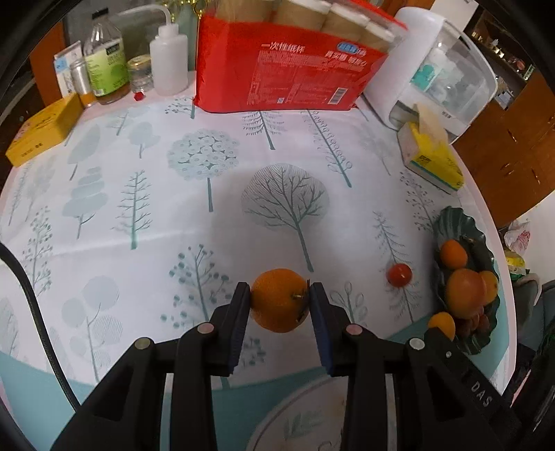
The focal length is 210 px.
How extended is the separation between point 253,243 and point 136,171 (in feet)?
0.531

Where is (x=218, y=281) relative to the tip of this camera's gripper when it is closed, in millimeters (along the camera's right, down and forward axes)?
(-49, 5, 45)

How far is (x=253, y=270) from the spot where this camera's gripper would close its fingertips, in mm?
59

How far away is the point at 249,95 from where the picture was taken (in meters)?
0.241

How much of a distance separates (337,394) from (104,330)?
221 millimetres

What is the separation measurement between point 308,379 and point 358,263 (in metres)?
0.126

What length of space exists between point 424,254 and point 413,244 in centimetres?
2.4

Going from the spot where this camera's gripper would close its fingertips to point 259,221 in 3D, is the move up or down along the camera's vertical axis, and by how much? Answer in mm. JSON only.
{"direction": "up", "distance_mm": 48}

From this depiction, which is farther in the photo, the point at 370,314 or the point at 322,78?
the point at 322,78

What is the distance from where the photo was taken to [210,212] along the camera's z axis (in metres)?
0.200

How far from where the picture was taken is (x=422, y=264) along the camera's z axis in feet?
0.759

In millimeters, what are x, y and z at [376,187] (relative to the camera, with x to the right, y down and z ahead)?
(137, -65, 264)

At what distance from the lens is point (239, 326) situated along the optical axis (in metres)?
0.088

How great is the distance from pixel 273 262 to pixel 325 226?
2.79 inches

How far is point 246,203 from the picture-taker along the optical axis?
0.212 meters

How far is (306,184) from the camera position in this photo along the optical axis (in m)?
0.238

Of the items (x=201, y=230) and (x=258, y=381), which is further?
(x=201, y=230)

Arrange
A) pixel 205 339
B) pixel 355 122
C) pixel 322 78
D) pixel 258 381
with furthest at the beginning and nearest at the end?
pixel 355 122 > pixel 322 78 > pixel 258 381 > pixel 205 339

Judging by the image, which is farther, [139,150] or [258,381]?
[139,150]

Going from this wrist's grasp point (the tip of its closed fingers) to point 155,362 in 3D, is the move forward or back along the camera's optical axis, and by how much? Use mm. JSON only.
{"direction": "back", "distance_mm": 69}

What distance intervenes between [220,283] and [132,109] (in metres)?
0.314

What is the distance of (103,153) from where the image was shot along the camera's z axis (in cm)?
20.0

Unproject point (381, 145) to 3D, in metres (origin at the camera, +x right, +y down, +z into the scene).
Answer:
(0.182, -0.156, 0.314)

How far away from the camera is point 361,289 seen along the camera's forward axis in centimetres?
20.0

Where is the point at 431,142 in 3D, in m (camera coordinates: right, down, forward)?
(0.263, -0.157, 0.266)

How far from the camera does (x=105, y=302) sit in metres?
0.142

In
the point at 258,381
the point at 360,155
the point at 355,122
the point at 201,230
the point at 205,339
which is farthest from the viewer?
the point at 355,122
